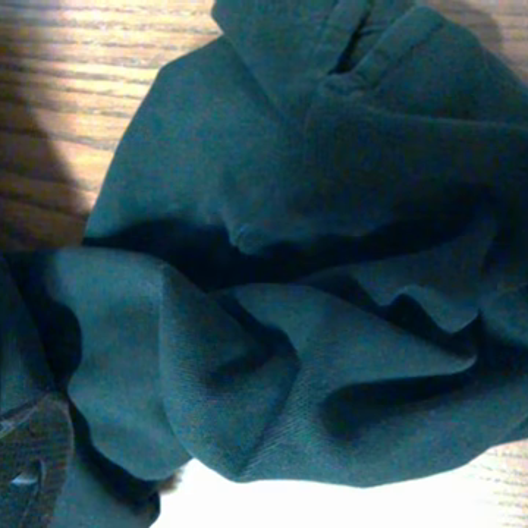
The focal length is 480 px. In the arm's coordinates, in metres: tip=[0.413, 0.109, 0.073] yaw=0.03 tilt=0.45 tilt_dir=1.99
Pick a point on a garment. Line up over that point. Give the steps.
Garment: at (329, 305)
Spot straight below the gripper: (331, 387)
Gap right in the image ≈ -0.001 m
Gap up in the image ≈ 0.021 m
Image right, in the arm's axes = (cos(yaw), sin(yaw)) = (cos(0.03), sin(0.03)) = (1.000, 0.030)
Image up, in the arm's axes = (-sin(yaw), cos(yaw)) = (-0.030, 1.000)
Move = gap right × image right + gap up × image up = -0.001 × (1.000, 0.030) + 0.021 × (-0.030, 1.000) = (-0.002, 0.021) m
New position = tip + move = (0.413, 0.109) + (-0.002, 0.021) = (0.411, 0.130) m
Distance to move = √((-0.002)² + 0.021²) = 0.021 m
Lined up already (within 0.02 m)? 0.021 ≥ 0.02, so no
